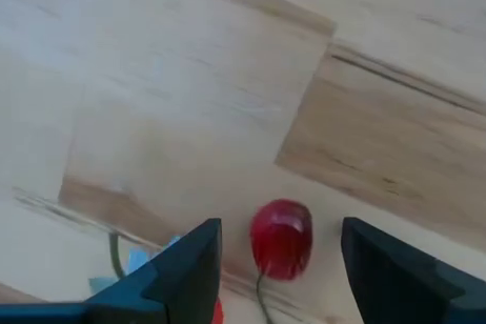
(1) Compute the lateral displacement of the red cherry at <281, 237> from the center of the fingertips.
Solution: 0.2 centimetres left
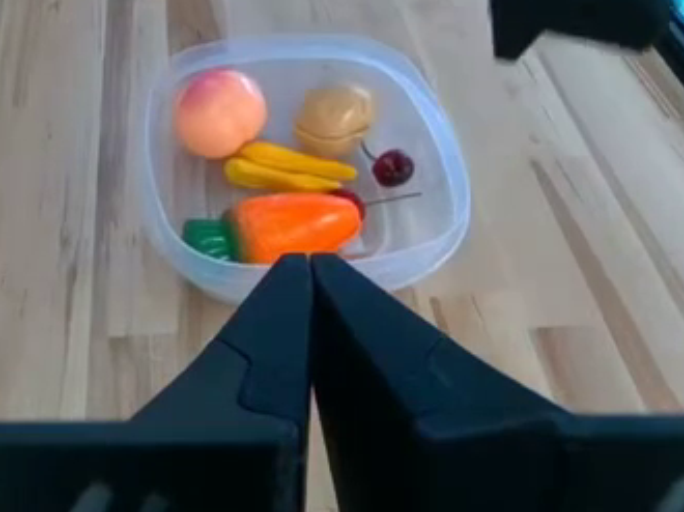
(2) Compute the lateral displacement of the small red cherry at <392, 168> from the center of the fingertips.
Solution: 7.2 centimetres right
